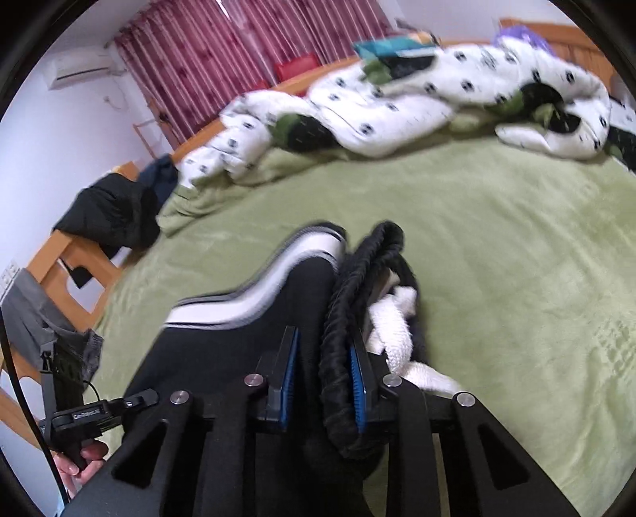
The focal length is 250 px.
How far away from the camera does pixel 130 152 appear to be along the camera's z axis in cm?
143.1

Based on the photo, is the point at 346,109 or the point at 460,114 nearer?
the point at 460,114

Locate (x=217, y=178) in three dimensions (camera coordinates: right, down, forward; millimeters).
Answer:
(-324, -284, 665)

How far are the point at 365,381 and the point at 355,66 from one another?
2.417ft

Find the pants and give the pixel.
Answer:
(254,318)

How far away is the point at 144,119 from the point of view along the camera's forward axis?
62.48 inches

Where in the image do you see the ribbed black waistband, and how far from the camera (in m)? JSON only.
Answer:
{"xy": [357, 286], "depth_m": 0.128}

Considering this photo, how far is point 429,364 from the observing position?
0.19 metres

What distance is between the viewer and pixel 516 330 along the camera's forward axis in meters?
0.17

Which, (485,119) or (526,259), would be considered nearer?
(526,259)

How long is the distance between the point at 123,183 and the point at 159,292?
663 millimetres

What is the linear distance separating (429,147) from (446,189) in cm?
19.6

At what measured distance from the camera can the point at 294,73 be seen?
151.4 cm

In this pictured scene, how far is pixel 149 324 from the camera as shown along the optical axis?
0.44 metres

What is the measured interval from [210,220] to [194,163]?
0.36m

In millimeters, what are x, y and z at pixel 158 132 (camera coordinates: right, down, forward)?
(-1722, -1453, 1831)

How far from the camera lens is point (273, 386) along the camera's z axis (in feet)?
0.25

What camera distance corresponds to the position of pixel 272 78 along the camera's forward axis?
5.270ft

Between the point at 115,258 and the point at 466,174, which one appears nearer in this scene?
the point at 466,174
